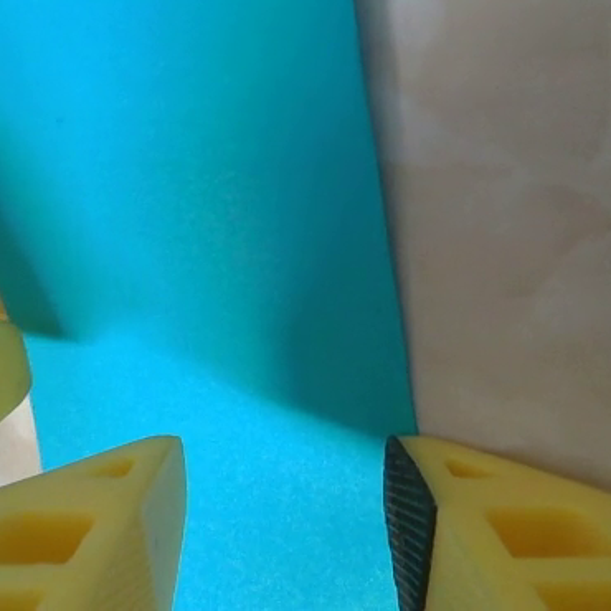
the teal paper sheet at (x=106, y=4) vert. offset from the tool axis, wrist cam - 5.9 cm up
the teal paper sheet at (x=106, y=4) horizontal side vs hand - left
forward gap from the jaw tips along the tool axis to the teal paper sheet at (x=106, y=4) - 3.9 cm
